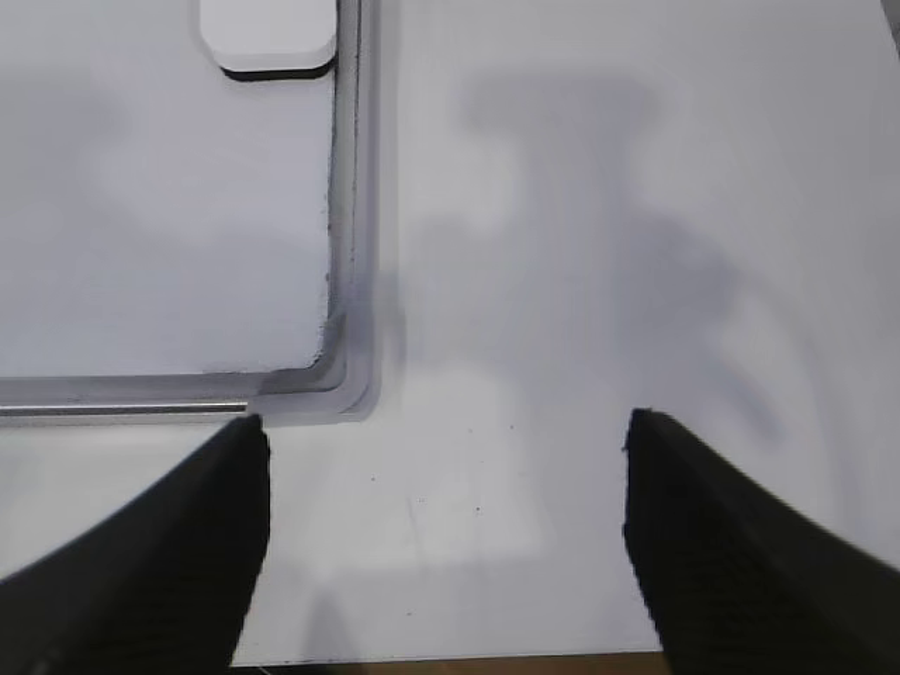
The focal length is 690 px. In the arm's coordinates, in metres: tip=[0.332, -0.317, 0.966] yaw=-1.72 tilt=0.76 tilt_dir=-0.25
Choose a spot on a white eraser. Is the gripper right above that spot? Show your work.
White eraser: at (251, 35)
Going straight down, the gripper lands at: (402, 509)
Offset right in the image ≈ -0.073 m
Offset up in the image ≈ 0.215 m
Image right, in the arm's axes = (cos(yaw), sin(yaw)) = (cos(-1.72), sin(-1.72)) = (-0.149, -0.989)
Image up, in the arm's axes = (-sin(yaw), cos(yaw)) = (0.989, -0.149)
Move = offset right × image right + offset up × image up = -0.073 × (-0.149, -0.989) + 0.215 × (0.989, -0.149) = (0.224, 0.040) m
Goal = tip + move = (0.332, -0.317) + (0.224, 0.040) = (0.556, -0.277) m
Length of the move = √(0.224² + 0.040²) = 0.228 m
Lined up (within 0.02 m)? 0.228 ≥ 0.02, so no
